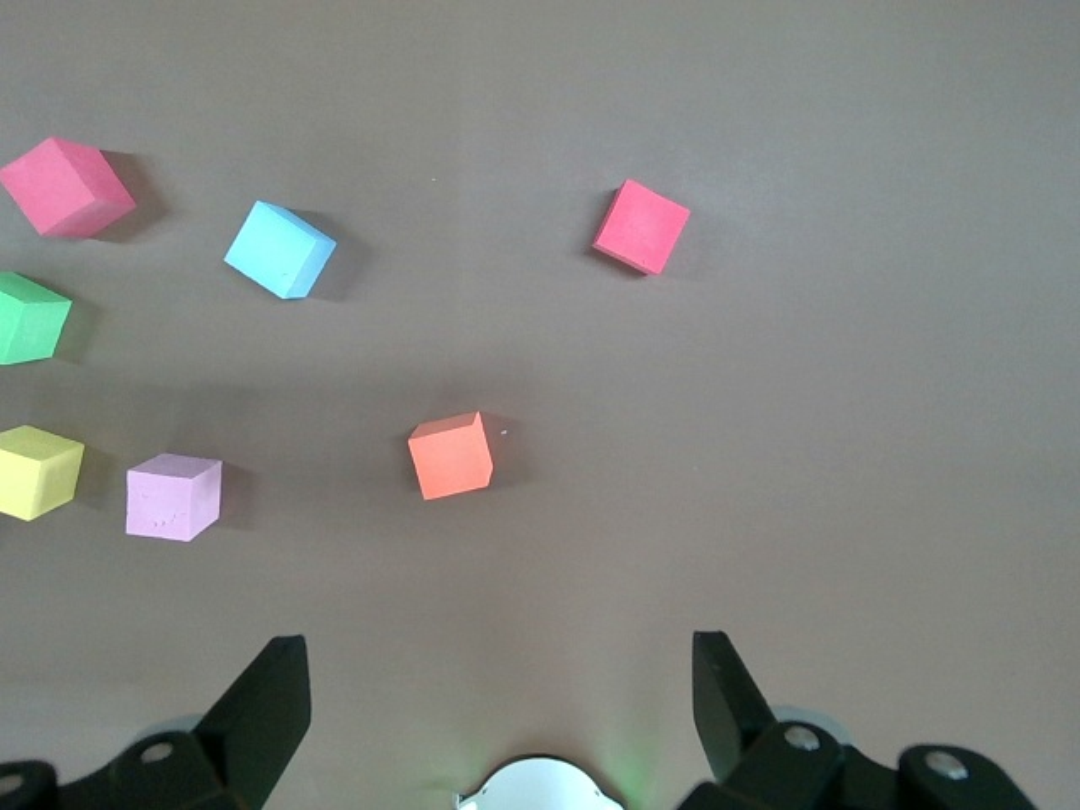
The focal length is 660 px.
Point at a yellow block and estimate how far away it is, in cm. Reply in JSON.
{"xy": [39, 463], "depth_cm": 59.5}
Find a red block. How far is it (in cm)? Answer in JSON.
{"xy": [451, 454], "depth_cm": 59.6}
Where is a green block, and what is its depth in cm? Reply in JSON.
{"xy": [31, 311], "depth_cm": 57.3}
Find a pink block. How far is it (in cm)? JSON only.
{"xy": [64, 186], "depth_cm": 54.6}
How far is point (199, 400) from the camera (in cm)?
64.4
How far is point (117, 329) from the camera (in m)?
0.629
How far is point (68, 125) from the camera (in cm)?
59.2
